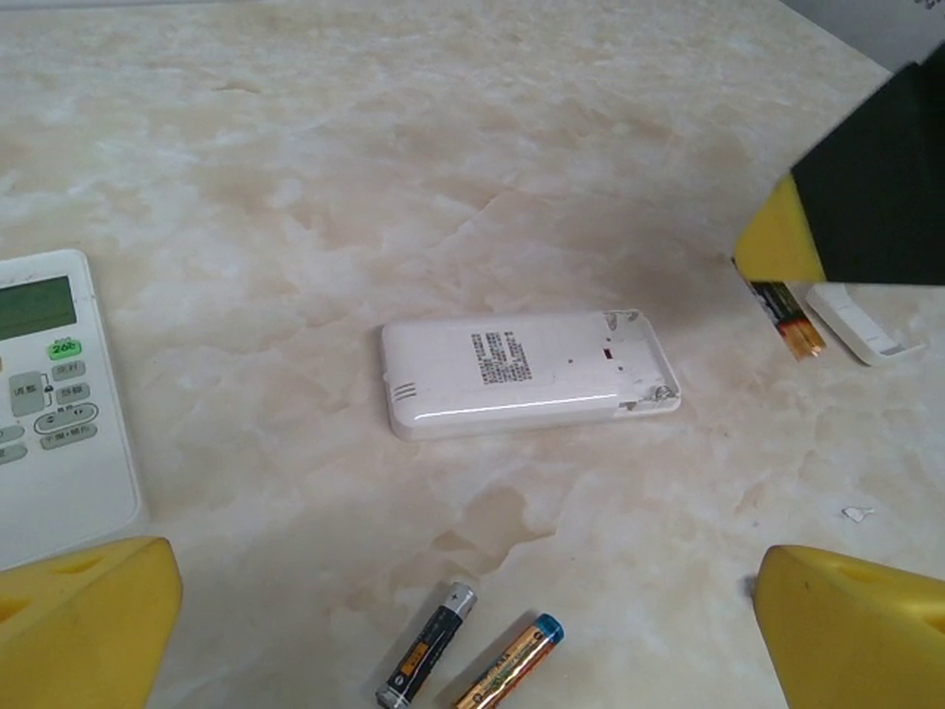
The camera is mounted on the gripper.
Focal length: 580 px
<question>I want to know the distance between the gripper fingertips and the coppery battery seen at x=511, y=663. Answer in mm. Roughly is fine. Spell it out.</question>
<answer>one hundred nine millimetres</answer>
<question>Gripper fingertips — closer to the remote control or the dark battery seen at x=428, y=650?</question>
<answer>the dark battery</answer>
